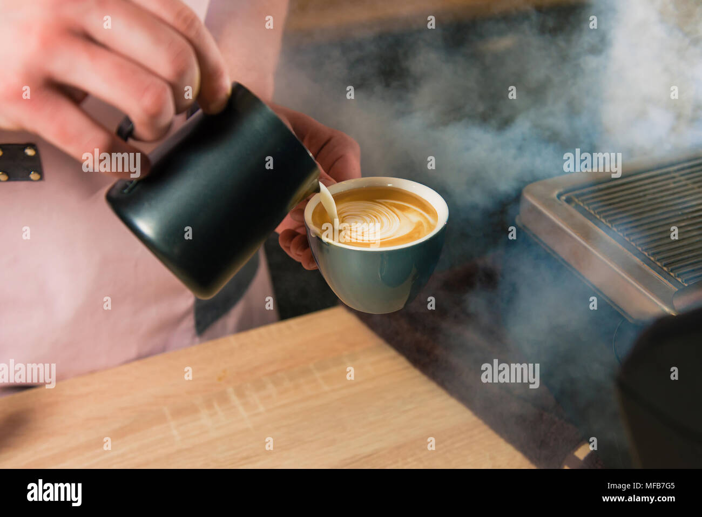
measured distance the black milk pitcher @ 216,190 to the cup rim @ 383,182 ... 16.2 centimetres
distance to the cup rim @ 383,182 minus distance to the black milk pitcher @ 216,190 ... 12.9 centimetres
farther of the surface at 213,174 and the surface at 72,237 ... The surface at 72,237
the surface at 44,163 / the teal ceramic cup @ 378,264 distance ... 31.9 centimetres
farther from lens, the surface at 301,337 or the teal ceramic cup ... The surface at 301,337
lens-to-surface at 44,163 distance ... 60.7 centimetres
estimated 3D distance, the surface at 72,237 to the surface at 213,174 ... 28.8 centimetres
